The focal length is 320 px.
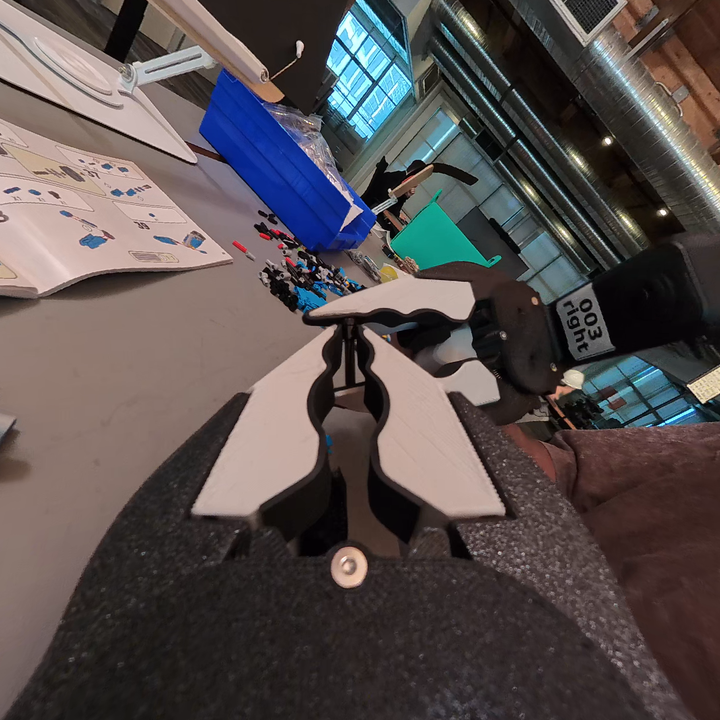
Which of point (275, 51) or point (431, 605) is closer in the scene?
point (431, 605)

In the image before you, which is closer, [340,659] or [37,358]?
[340,659]

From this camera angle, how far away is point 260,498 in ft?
0.21

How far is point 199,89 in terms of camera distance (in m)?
3.29

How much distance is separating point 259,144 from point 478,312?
481 mm

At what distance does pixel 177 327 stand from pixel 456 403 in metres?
0.20

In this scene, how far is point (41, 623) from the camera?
98 mm

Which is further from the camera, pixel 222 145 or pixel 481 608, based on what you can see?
pixel 222 145

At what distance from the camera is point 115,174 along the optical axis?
0.886ft

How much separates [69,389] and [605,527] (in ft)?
1.37

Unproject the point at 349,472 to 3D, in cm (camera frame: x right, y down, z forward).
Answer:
(-0.8, 8.7, 25.0)

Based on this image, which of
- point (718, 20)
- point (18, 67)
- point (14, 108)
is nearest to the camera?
point (14, 108)

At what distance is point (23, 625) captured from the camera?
0.10m

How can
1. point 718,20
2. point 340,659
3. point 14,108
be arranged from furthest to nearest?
point 718,20, point 14,108, point 340,659

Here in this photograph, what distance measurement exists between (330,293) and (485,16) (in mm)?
5686

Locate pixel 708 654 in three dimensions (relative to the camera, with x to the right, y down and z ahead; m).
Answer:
(0.217, 0.183, 0.204)

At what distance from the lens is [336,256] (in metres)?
0.64

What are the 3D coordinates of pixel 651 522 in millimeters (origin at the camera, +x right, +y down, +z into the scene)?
(252, 139, 282)

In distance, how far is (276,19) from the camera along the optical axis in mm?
351

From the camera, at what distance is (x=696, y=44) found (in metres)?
2.71

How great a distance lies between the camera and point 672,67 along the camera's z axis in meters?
2.88

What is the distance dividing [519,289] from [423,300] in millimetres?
76

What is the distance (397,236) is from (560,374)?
1.37 meters
